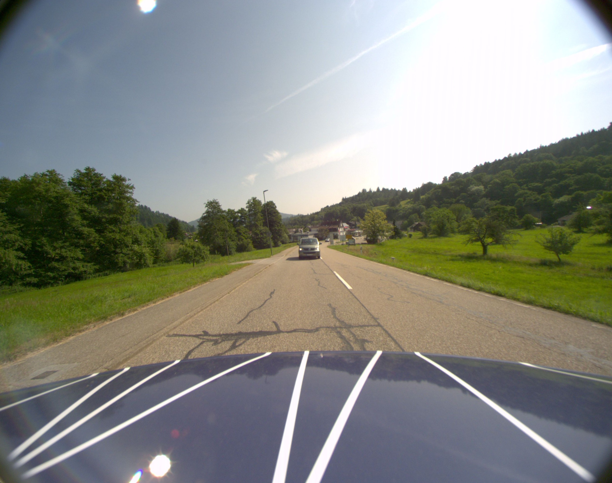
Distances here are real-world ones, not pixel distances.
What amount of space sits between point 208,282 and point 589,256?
47975mm

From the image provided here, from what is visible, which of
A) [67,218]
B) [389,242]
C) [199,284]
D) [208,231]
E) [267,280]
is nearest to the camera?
[199,284]

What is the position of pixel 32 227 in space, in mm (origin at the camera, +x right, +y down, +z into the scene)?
(-41846, -2551, 32754)

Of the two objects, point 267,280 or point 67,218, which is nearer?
point 267,280

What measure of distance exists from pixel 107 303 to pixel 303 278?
6.64 meters

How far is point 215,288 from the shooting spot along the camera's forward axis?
802 centimetres

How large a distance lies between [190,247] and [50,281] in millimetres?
20425

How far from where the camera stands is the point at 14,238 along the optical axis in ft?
100

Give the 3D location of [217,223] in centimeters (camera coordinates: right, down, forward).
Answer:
(-2696, -607, 6432)

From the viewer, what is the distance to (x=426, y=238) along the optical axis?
3086 inches

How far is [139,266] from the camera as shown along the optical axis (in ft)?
141

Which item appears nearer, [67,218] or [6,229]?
[6,229]

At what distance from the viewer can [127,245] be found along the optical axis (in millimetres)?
44066

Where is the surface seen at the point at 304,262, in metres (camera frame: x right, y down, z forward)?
(-0.21, 1.47, 16.91)

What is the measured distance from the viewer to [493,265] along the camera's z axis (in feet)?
92.2

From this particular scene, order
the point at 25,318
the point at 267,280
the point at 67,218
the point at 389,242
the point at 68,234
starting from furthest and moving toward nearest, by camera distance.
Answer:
the point at 389,242 > the point at 68,234 > the point at 67,218 > the point at 267,280 > the point at 25,318

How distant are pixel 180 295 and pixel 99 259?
4644 cm

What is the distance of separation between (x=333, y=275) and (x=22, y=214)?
164 feet

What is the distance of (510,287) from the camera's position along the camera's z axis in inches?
712

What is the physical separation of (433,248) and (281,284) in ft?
164

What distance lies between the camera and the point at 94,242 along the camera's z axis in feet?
142

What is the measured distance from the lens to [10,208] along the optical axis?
113ft

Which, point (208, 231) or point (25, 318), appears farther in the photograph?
point (208, 231)
